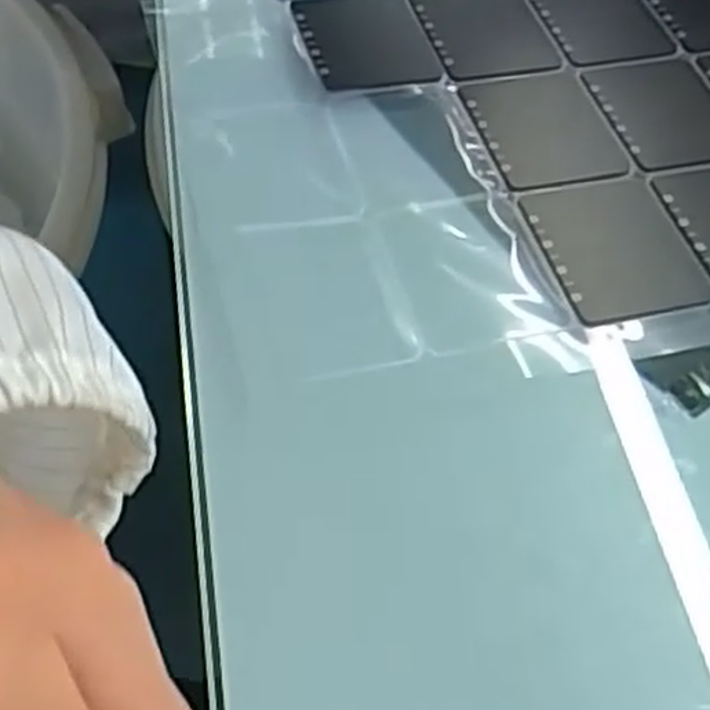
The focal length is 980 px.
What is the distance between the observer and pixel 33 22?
0.657 meters

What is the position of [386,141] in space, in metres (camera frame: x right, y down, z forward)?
(0.011, -0.080, 0.358)

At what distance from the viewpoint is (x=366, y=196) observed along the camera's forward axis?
33.8 centimetres

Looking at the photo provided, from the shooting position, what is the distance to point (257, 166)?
33.7 centimetres

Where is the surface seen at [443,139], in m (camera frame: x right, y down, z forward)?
(0.032, -0.081, 0.363)

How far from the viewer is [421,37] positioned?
38.6 cm

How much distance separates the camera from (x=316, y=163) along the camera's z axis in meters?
0.340

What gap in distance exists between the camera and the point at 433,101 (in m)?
0.373

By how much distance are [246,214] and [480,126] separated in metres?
0.103

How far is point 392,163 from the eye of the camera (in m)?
0.350

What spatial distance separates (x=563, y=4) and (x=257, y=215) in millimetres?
187

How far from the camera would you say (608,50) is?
1.313ft

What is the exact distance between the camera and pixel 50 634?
5.17 inches

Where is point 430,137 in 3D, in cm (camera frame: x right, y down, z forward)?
(2.8, -8.2, 36.2)
